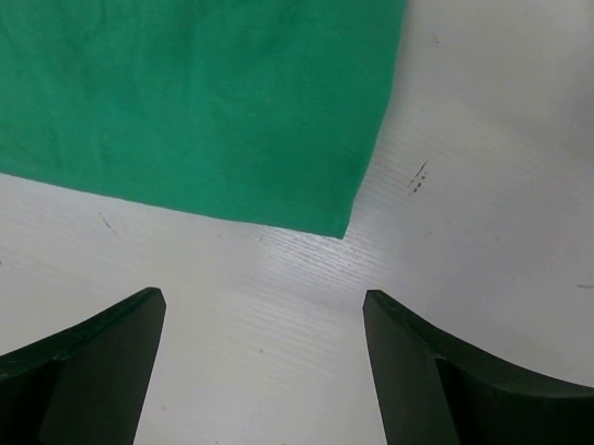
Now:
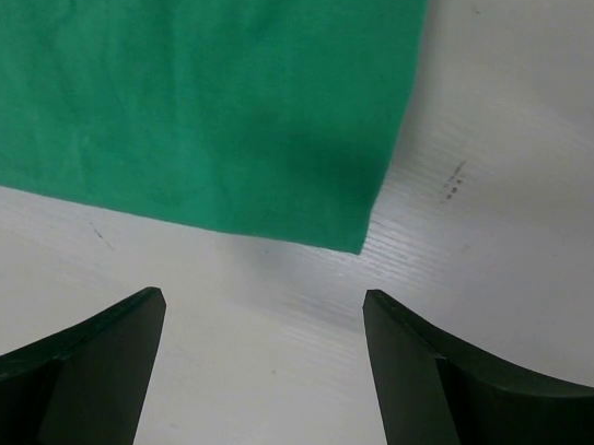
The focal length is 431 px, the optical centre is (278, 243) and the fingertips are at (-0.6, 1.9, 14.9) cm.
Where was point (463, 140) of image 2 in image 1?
[426, 143]
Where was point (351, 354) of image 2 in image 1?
[333, 332]
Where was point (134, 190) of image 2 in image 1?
[148, 183]
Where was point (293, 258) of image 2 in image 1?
[283, 244]
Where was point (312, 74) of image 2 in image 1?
[309, 87]
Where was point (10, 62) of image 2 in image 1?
[40, 67]
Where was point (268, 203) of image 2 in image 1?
[268, 194]
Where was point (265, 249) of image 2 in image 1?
[260, 236]
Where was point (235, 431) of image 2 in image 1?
[222, 411]
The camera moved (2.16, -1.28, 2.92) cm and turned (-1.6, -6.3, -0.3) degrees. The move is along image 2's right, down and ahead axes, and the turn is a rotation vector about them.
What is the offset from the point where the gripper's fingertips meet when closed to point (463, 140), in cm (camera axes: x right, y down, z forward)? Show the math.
Match in image 1: (426, 143)
Lens distortion: small
With the camera's turn undone = (426, 143) rotated by (1.6, 6.3, 0.3) degrees = (483, 126)
Parallax in x = 483 - 463 = 20 px
Pixels from centre = 483 - 278 = 205 px
Depth = (focal length · move right - pixels from centre · move ahead) / parallax = (431 · 2.16 - 205 · 2.92) / 20 = (930.96 - 598.6) / 20 = 332.36 / 20 = 16.6 cm
Right of the camera = (x - centre x) · depth / focal length = (463 - 278) · 16.6 / 431 = 7.1 cm
Down from the camera = (y - centre y) · depth / focal length = (140 - 243) · 16.6 / 431 = -4.0 cm
Offset = (right, down, depth) - fingertips = (7.1, -4.0, 16.6) - (-0.6, 1.9, 14.9) = (7.7, -5.9, 1.7) cm
Is that point where the fingertips would close? no
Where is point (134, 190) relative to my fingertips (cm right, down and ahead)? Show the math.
Match in image 1: (148, 183)
Lens distortion: small
With the camera's turn undone = (148, 183) rotated by (1.6, 6.3, 0.3) degrees = (198, 172)
Parallax in x = 198 - 134 = 64 px
Pixels from centre = 198 - 278 = -80 px
Depth = (focal length · move right - pixels from centre · move ahead) / parallax = (431 · 2.16 - (-80) · 2.92) / 64 = (930.96 - (-233.6)) / 64 = 1164.56 / 64 = 18.2 cm
Right of the camera = (x - centre x) · depth / focal length = (134 - 278) · 18.2 / 431 = -6.1 cm
Down from the camera = (y - centre y) · depth / focal length = (190 - 243) · 18.2 / 431 = -2.2 cm
Offset = (right, down, depth) - fingertips = (-6.1, -2.2, 18.2) - (-0.6, 1.9, 14.9) = (-5.5, -4.1, 3.3) cm
Is that point where the fingertips would close? no
